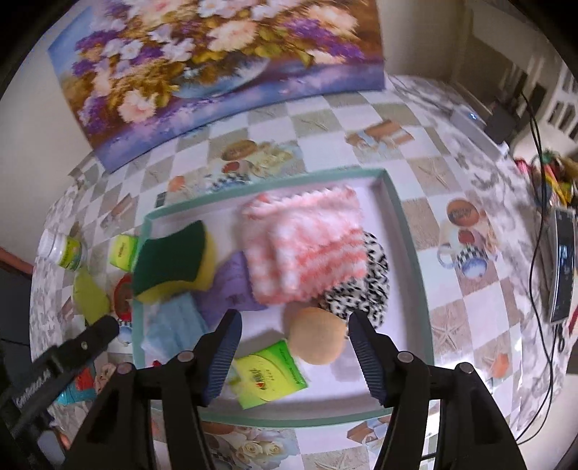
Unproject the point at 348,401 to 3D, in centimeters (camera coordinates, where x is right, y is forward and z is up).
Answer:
(5.2, 17.0, -13.6)

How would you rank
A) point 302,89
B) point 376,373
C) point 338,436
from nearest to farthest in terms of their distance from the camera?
point 376,373 → point 338,436 → point 302,89

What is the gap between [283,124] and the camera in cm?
29.2

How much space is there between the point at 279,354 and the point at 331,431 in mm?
101

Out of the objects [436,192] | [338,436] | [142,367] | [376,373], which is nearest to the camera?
[376,373]

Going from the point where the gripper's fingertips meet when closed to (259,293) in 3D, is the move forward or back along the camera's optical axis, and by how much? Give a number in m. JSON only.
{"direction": "forward", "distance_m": 0.051}

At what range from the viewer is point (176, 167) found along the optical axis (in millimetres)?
299

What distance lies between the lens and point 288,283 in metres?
0.152

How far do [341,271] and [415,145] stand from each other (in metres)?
0.230

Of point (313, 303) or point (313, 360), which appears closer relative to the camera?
point (313, 360)

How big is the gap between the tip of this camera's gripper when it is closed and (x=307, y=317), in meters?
0.051

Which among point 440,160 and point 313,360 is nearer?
point 313,360

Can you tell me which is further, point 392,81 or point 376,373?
point 392,81

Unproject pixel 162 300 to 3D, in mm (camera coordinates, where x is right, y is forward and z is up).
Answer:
(-142, 208, -50)

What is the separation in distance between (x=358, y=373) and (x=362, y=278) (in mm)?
94

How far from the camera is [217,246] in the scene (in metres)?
0.238

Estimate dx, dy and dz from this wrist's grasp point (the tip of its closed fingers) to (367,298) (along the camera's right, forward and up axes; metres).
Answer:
(0.060, 0.041, 0.001)

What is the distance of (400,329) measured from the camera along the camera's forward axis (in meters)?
0.184

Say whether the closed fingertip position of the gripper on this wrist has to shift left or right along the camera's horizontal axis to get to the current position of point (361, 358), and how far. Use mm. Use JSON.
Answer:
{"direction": "right", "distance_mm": 31}

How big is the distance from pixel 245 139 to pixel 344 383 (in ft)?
1.101

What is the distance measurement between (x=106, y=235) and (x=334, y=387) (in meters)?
0.412

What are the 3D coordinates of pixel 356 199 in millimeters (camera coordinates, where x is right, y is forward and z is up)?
(59, 196, 51)

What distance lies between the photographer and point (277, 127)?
0.291m

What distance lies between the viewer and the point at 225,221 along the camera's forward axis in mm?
247

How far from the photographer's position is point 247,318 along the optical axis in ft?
0.682

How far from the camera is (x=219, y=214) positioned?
25.1 centimetres

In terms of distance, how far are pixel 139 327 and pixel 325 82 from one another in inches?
17.69
